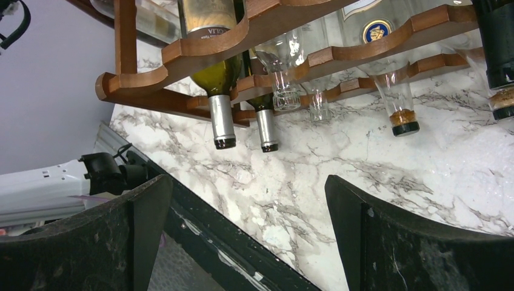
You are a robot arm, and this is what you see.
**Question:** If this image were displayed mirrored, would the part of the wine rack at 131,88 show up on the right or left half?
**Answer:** right

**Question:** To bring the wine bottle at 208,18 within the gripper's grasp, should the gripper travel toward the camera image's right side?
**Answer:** no

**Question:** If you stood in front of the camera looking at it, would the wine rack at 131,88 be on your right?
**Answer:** yes

